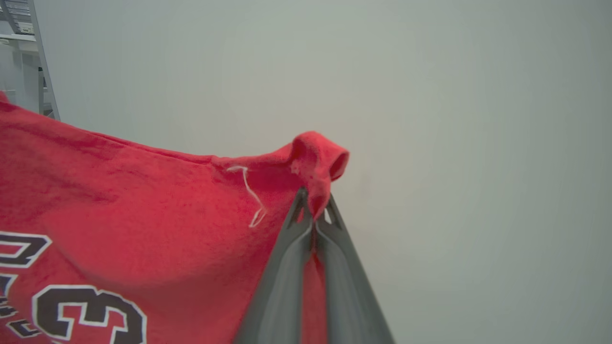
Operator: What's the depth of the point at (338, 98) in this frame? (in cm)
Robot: approx. 35.5 cm
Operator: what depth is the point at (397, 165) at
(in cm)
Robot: approx. 35.2 cm
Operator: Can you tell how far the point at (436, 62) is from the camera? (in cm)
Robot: approx. 30.5 cm
